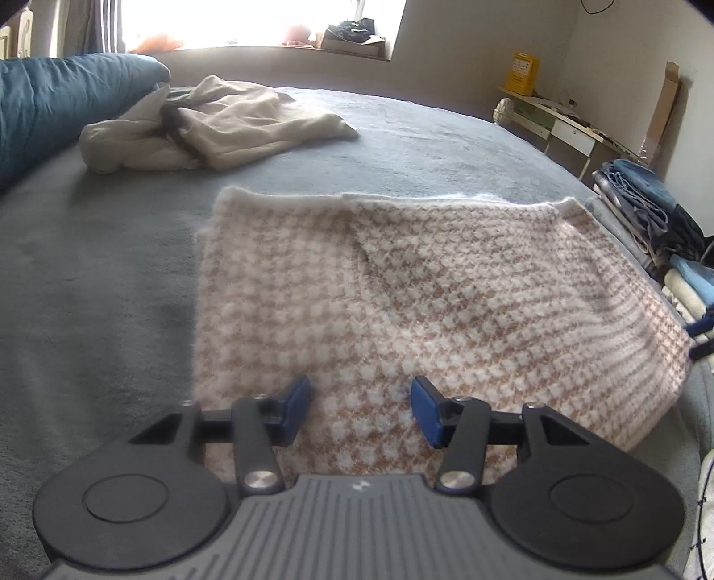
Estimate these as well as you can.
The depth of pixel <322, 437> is 14.9 cm.
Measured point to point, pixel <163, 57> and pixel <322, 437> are 209.8 cm apart.
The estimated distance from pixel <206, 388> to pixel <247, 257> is 10.0 cm.
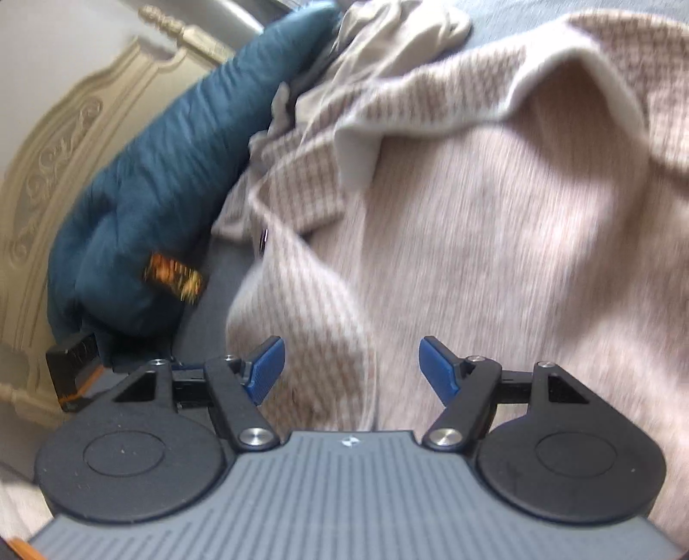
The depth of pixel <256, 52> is 83.2 cm.
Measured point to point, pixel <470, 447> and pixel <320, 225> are 37.9 cm apart.
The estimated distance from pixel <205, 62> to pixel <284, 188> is 144.9 cm.
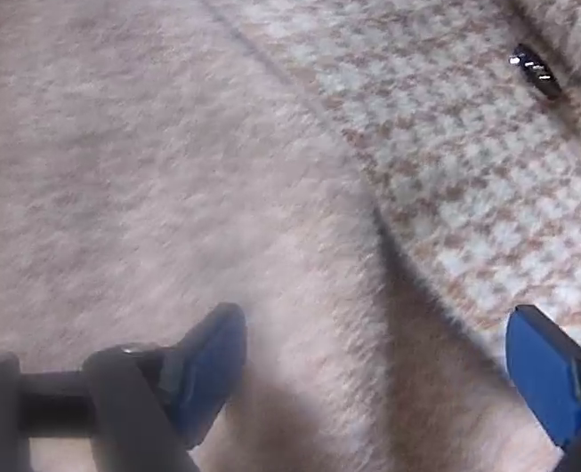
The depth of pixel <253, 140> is 21.4 cm.
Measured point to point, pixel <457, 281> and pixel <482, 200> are 3.0 cm apart.
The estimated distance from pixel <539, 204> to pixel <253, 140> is 9.6 cm.
